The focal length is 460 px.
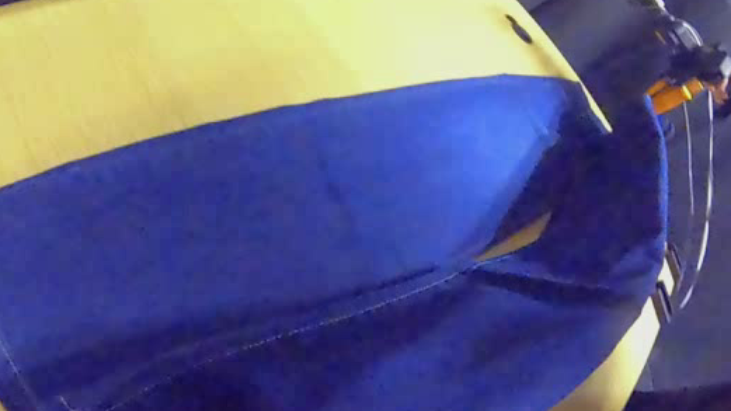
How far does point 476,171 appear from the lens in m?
0.422

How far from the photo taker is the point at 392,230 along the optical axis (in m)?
0.343

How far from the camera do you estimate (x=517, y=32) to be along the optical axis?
2.283 ft

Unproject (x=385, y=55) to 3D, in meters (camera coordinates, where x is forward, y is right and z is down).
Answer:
(0.461, 0.026, -0.183)

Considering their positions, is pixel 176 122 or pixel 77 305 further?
pixel 176 122

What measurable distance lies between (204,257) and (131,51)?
19.7 cm

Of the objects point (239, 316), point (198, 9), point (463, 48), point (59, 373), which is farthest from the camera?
point (463, 48)

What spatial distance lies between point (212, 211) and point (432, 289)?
6.82 inches

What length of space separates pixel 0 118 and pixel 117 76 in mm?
94

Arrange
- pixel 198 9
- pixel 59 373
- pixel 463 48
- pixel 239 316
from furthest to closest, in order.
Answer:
pixel 463 48
pixel 198 9
pixel 239 316
pixel 59 373

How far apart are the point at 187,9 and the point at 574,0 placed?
0.984 m

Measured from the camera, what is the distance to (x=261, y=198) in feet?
0.974

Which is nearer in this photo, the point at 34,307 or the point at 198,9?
the point at 34,307

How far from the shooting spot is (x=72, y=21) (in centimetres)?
27.4

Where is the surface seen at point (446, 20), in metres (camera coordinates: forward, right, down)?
(0.571, 0.122, -0.290)

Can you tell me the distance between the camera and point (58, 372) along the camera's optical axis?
7.25 inches

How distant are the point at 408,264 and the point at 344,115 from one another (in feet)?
0.483

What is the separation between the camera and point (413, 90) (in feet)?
1.414

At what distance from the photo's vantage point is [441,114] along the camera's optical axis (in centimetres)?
43.3

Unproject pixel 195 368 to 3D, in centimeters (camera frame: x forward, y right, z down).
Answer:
(21.9, -9.1, 10.2)

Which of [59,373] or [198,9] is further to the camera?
[198,9]

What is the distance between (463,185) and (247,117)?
0.664 ft

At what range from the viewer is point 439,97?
44.5 cm
